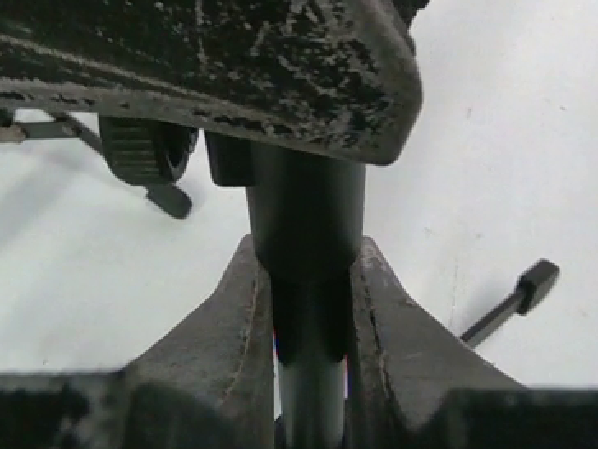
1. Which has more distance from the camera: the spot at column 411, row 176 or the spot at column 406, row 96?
The spot at column 411, row 176
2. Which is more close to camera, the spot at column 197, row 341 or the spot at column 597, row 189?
The spot at column 197, row 341
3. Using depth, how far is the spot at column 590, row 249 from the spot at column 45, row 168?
Approx. 274 mm
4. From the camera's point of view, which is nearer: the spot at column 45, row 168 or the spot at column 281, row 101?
The spot at column 281, row 101
